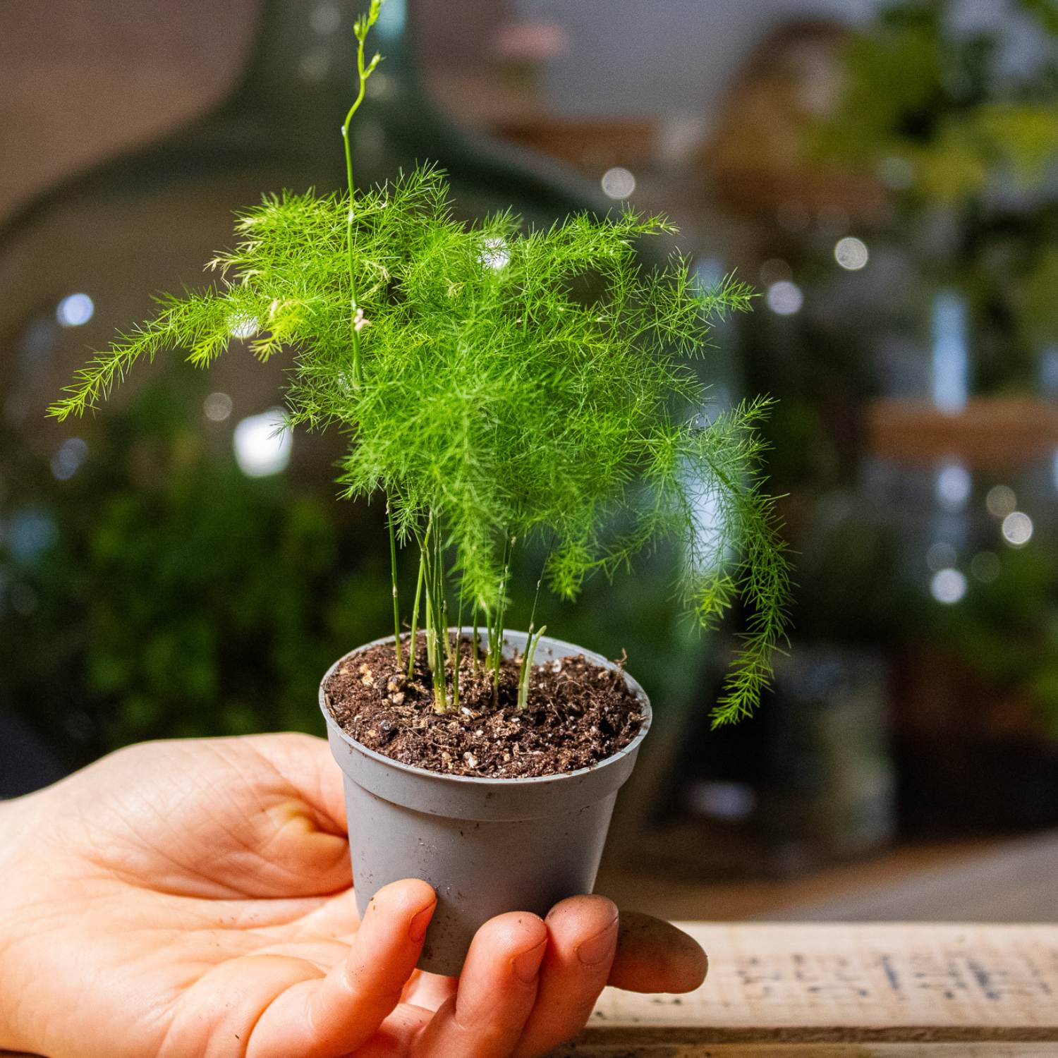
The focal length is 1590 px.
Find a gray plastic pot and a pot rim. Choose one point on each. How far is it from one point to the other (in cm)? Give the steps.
Gray plastic pot: pixel (478, 825), depth ≈ 28.7 cm
Pot rim: pixel (484, 779), depth ≈ 28.0 cm
Difference across the image ≈ 1.0 cm
Depth difference = 28.7 - 28.0 = 0.7 cm
Straight-line distance = sqrt(difference across the image^2 + depth difference^2) = sqrt(1.0^2 + 0.7^2) = 1.2 cm
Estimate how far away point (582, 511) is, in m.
0.290
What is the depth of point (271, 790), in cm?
34.6
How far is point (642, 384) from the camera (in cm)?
30.4
